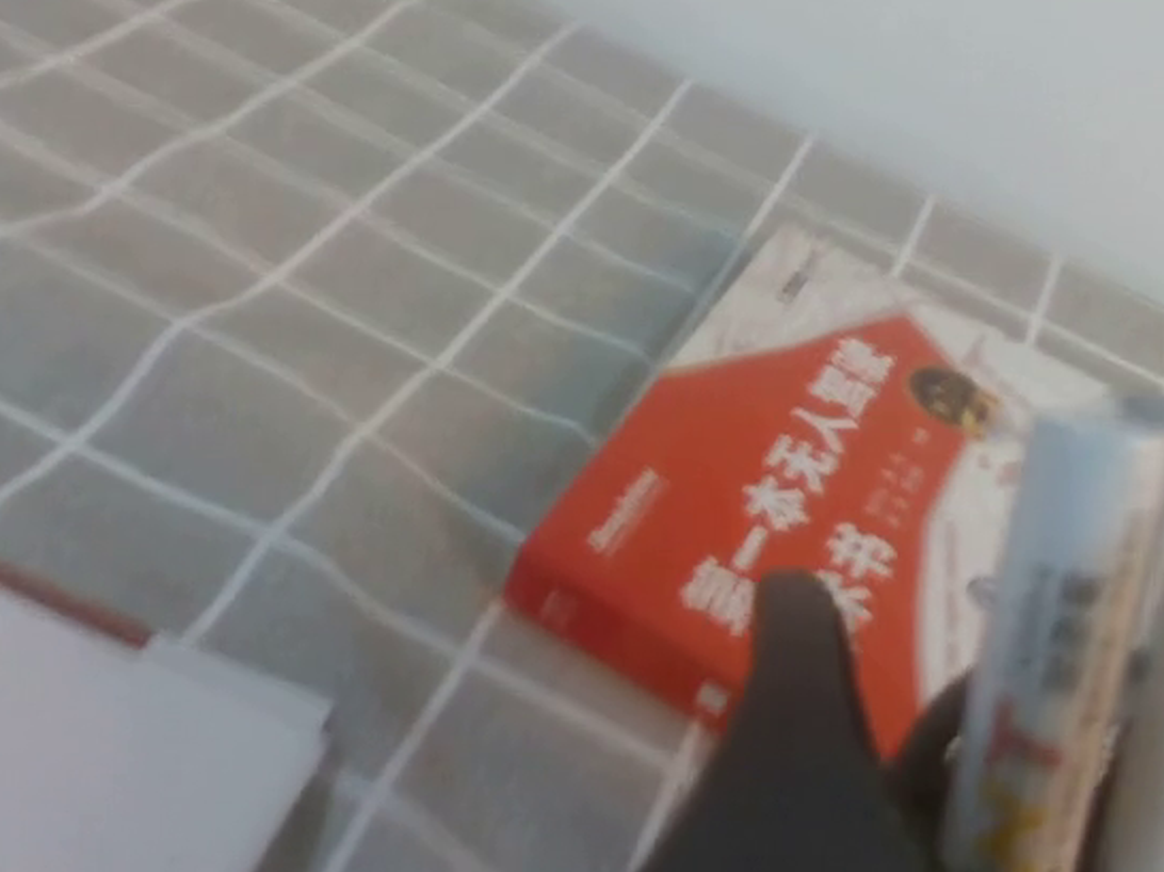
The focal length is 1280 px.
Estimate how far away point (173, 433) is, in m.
0.281
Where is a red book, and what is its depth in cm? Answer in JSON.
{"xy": [753, 478], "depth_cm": 30.3}
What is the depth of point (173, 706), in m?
0.234
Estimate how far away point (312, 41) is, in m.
0.422
